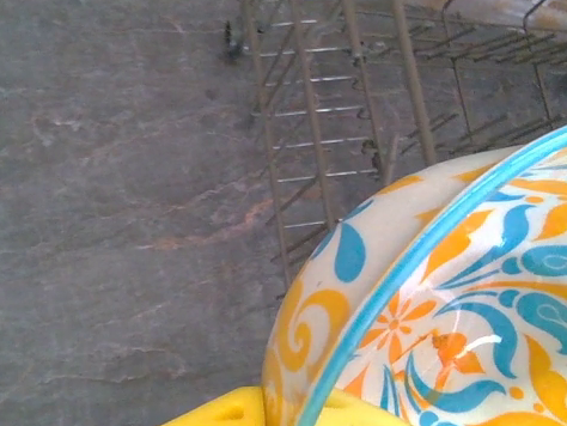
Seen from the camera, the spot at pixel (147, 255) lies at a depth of 37.5 cm.
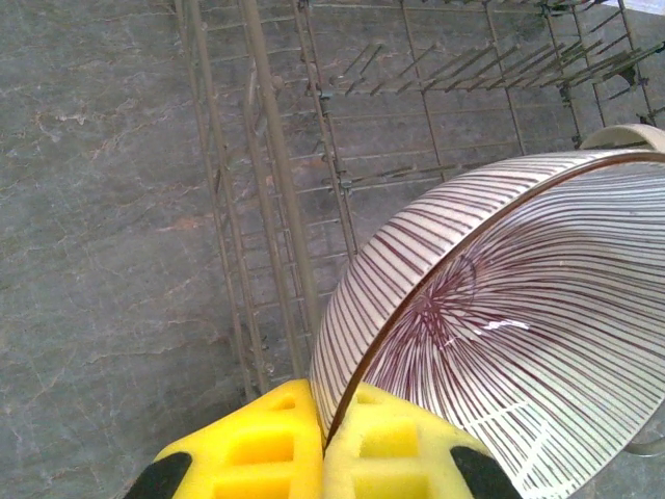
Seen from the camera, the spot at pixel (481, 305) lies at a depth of 13.9 cm.
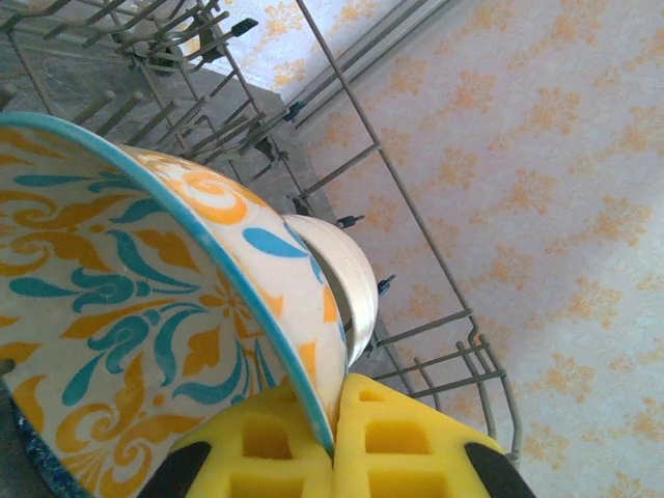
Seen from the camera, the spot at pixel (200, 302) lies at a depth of 13.7 cm.
